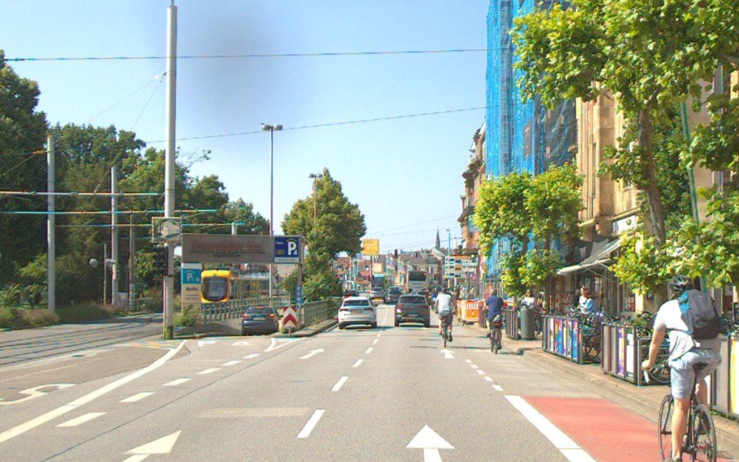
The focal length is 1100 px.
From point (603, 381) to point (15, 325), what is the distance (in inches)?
1701

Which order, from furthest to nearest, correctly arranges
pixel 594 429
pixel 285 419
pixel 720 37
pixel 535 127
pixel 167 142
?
pixel 535 127
pixel 167 142
pixel 720 37
pixel 285 419
pixel 594 429

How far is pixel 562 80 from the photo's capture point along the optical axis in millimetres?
21532

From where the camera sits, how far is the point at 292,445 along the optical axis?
11.8 m

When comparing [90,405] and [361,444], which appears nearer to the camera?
[361,444]

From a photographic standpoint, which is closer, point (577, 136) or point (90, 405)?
point (90, 405)

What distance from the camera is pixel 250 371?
81.5 ft

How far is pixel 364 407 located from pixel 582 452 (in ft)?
16.7

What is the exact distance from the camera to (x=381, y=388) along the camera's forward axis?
19.0 m

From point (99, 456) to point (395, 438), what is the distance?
318 cm

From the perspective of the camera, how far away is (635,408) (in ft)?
53.7

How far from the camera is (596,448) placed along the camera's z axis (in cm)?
1162

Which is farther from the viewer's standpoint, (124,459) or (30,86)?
(30,86)

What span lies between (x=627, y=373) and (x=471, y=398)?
348 cm

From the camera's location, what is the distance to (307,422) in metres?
14.1

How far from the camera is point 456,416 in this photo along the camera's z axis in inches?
582

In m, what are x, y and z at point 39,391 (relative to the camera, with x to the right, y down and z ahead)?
(-6.02, 2.80, 20.40)

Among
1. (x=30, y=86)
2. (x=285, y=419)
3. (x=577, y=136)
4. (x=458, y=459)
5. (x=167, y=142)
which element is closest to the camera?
(x=458, y=459)

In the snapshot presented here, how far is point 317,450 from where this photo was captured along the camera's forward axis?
11466mm

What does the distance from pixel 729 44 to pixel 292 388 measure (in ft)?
29.6

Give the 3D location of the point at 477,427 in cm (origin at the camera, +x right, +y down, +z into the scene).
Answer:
(135, 233, 1357)

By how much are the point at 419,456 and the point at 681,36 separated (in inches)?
330

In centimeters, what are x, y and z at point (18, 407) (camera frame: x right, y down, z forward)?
(-551, 264, 1752)
